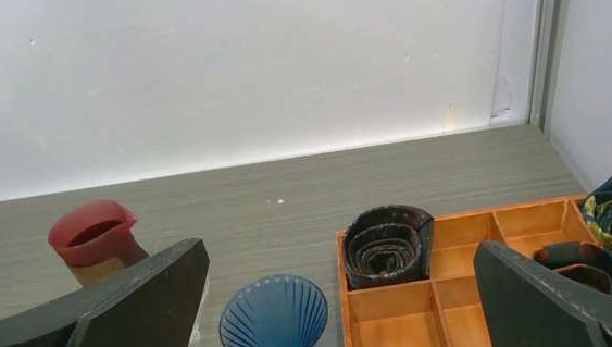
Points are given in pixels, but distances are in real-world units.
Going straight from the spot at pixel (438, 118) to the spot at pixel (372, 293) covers 38.2 cm.
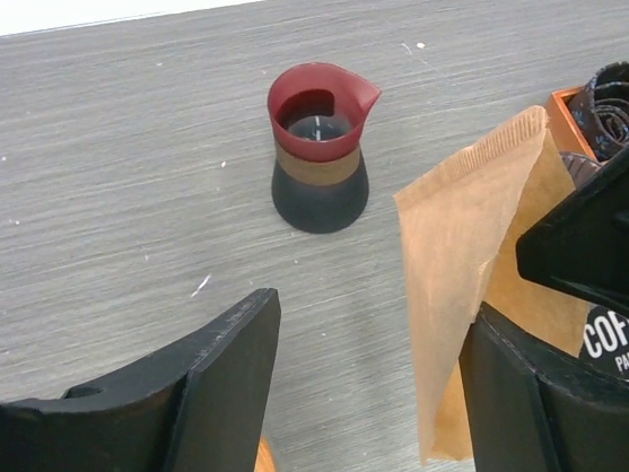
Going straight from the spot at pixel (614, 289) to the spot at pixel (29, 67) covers 59.6 cm.
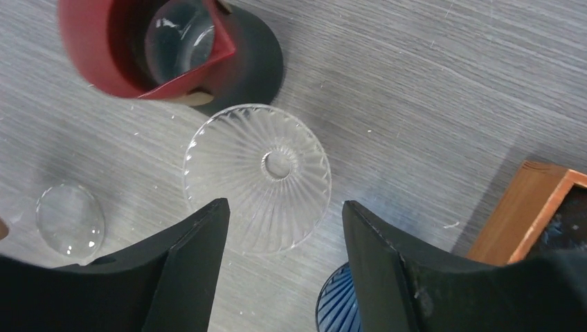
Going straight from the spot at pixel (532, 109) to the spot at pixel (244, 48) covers 21.5 cm.
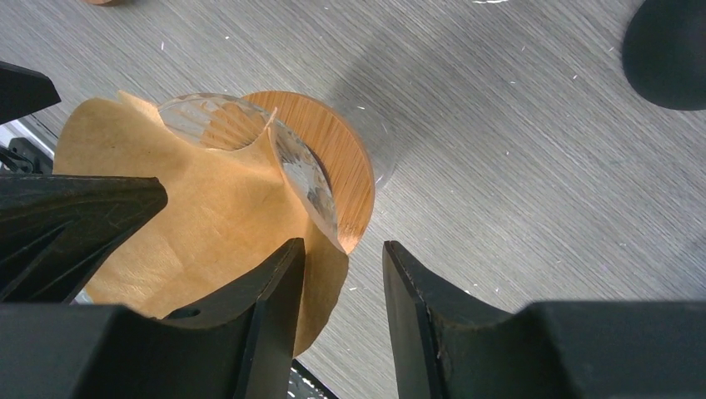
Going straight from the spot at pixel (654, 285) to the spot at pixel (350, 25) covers 32.5 cm.
